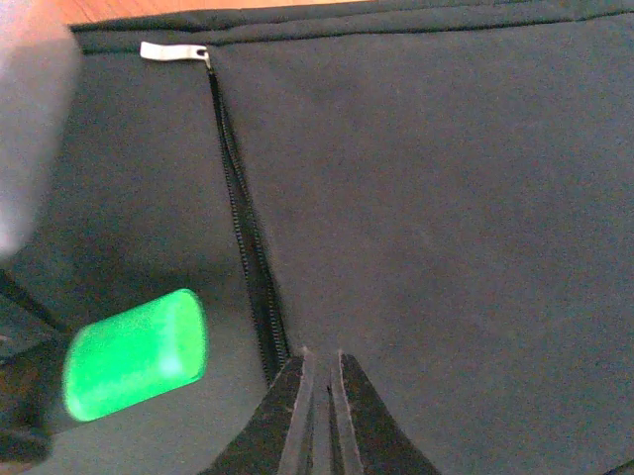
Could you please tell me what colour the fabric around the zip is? The fabric is a dark grey, close to black.
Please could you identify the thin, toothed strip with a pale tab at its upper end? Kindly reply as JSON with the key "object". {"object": "zip"}
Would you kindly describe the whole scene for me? A dark fabric item with a zip fills most of the view, lying on an orange-brown surface that shows along the top edge. A bright green, rounded object is at the lower left, next to blurry grey and dark shapes at the left edge. Two dark, pointed parts reach in from the bottom of the photo.
checking depth order, pixel (449, 86) or pixel (96, 36) nearer the camera? Pixel (96, 36)
Relative to the camera, is the bag near (445, 198) farther off than the zip near (243, 237)? Yes
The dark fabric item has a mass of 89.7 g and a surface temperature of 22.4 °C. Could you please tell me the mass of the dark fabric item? 89.7 g
